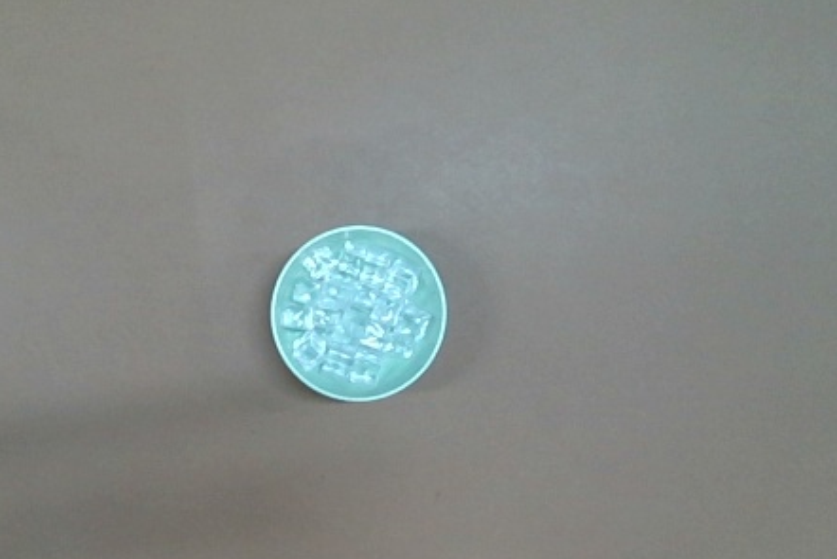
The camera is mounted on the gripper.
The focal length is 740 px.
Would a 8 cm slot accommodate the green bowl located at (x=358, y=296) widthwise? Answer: no
